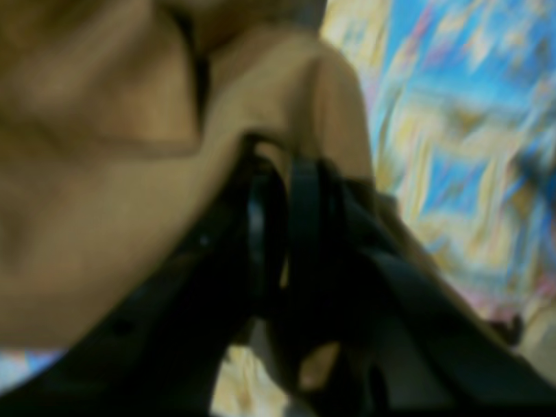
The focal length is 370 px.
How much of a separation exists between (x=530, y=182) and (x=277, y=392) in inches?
6.83

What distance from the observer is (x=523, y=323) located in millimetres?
191

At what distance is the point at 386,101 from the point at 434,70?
2.9cm

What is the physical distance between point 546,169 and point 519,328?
0.278 feet

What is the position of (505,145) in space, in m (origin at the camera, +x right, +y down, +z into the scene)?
(0.117, -0.032, 0.186)

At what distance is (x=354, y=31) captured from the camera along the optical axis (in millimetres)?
185

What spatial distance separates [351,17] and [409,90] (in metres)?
0.047

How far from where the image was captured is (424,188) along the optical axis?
0.623 feet

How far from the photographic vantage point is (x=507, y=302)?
0.628ft

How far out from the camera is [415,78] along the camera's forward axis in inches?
7.30

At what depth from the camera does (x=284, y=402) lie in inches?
7.89

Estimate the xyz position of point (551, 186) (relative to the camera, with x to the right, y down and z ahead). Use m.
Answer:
(0.143, -0.012, 0.187)

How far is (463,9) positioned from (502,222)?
0.110 m

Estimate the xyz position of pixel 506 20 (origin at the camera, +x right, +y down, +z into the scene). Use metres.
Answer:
(0.114, -0.094, 0.180)

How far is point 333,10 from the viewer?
185mm

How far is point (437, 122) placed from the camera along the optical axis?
0.612 feet

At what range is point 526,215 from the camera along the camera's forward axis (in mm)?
188
